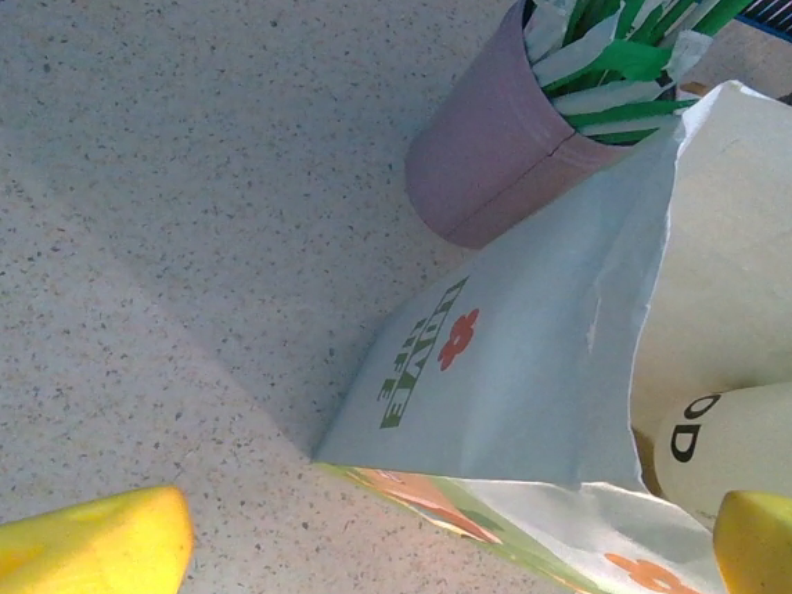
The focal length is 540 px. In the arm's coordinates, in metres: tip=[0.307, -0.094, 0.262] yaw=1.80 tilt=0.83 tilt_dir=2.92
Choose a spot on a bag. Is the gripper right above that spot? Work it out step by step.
Bag: at (485, 414)
Spot straight below the gripper: (266, 475)
Offset right in the image ≈ 0.031 m
Offset up in the image ≈ 0.023 m
Image right, in the arm's axes = (cos(yaw), sin(yaw)) = (cos(1.80), sin(1.80)) = (-0.227, 0.974)
Image up, in the arm's axes = (-sin(yaw), cos(yaw)) = (-0.974, -0.227)
Move = offset right * image right + offset up * image up = 0.031 * (-0.227, 0.974) + 0.023 * (-0.974, -0.227) = (-0.029, 0.025) m
Goal = tip + move = (0.307, -0.094) + (-0.029, 0.025) = (0.278, -0.069) m
Length of the move = sqrt((-0.029)^2 + 0.025^2) = 0.038 m
Lined up (within 0.02 m)? 0.038 >= 0.02, so no
